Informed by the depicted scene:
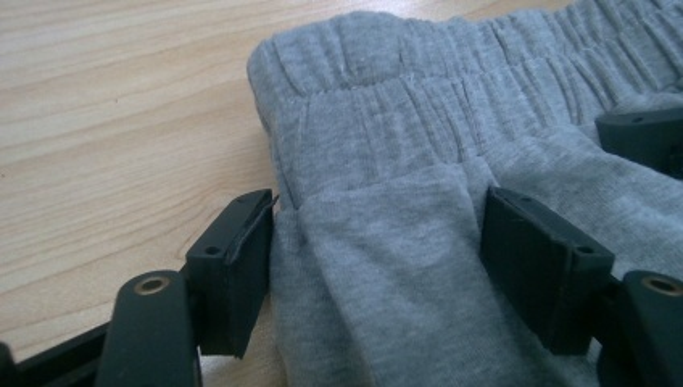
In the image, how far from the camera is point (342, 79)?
0.307ft

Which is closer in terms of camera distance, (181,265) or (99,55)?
(181,265)

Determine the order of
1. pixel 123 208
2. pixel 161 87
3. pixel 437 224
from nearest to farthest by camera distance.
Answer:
1. pixel 437 224
2. pixel 123 208
3. pixel 161 87

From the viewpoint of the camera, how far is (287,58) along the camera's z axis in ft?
0.304

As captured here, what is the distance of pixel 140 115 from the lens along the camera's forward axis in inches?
5.08

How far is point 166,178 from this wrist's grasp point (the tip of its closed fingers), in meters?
0.070

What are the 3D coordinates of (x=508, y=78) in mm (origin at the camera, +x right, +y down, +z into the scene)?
(52, -36, 110)

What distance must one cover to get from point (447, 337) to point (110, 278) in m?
0.095

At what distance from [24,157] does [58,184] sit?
0.057 ft

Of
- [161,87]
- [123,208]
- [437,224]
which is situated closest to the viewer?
[437,224]

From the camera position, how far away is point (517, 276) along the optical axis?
0.255ft

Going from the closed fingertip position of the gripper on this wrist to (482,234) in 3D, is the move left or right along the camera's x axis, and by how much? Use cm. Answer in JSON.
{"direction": "right", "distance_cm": 2.7}

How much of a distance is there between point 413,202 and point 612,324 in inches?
1.85

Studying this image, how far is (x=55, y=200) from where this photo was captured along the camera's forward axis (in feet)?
0.365

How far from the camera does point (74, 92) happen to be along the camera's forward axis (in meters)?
0.131

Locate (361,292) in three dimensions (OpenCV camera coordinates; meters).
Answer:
(0.004, 0.023, 0.081)

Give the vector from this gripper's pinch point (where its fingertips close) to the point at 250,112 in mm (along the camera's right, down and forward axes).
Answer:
(-45, -38, 20)

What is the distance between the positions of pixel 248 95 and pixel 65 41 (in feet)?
0.267

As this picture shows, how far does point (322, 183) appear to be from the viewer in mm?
90

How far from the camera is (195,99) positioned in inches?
5.28

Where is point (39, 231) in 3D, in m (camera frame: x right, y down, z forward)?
(-0.093, 0.012, 0.107)

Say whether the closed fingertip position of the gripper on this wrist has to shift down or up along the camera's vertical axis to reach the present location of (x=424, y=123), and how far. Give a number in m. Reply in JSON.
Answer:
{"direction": "up", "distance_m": 0.027}

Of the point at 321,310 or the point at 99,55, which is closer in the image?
the point at 321,310

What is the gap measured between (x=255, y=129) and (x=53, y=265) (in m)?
0.074

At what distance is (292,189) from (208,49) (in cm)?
9.1

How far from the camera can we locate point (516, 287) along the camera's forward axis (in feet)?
0.256

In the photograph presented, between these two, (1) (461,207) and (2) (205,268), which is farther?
(1) (461,207)
